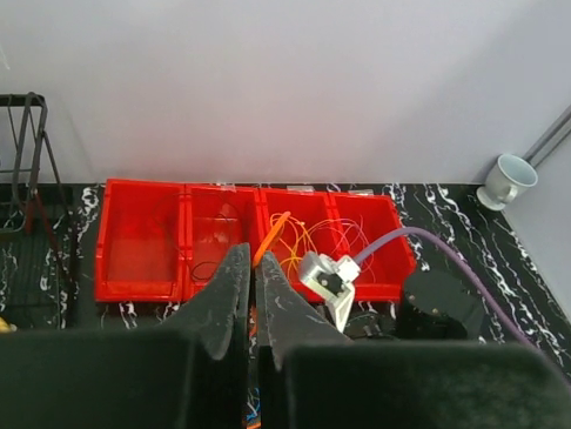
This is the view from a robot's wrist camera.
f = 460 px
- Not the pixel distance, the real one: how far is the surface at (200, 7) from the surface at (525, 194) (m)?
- 0.794 m
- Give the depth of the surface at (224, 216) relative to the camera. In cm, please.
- 77.9 cm
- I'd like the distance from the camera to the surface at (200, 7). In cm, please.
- 55.5 cm
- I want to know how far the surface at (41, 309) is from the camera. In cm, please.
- 61.9 cm
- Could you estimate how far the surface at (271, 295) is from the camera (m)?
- 0.105 m
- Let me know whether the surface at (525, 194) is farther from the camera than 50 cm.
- yes
